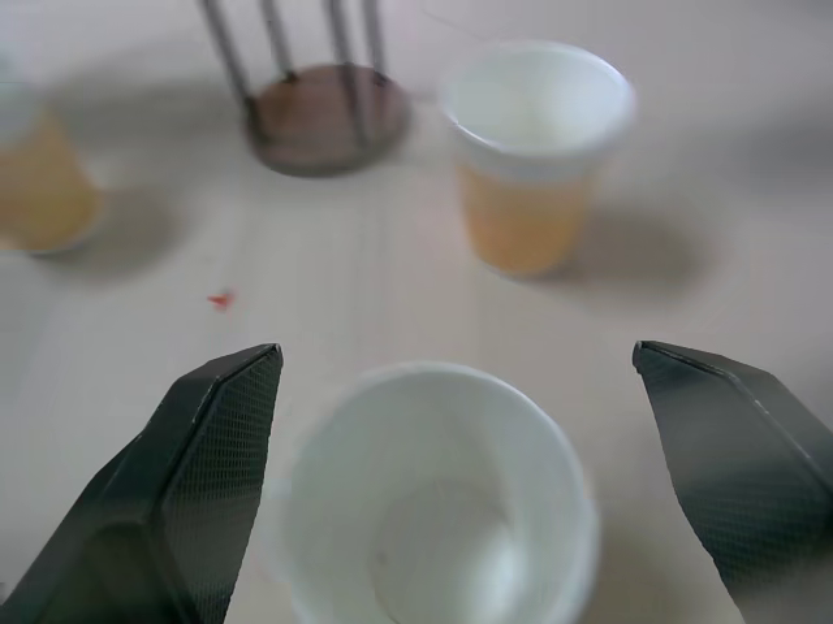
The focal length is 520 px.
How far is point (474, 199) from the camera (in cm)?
22.6
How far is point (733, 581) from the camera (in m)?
0.072
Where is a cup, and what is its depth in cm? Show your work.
Location: (536, 111)
Opposite edges: (472, 243), (564, 44)
Span in pixels = sqrt((564 - 472)^2 + (243 - 44)^2) = 219 px
True span: about 9.7 cm
Distance from the camera = focal length * true span / span in pixels = 520 * 9.7 / 219 = 23.0 cm
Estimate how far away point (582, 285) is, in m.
0.250
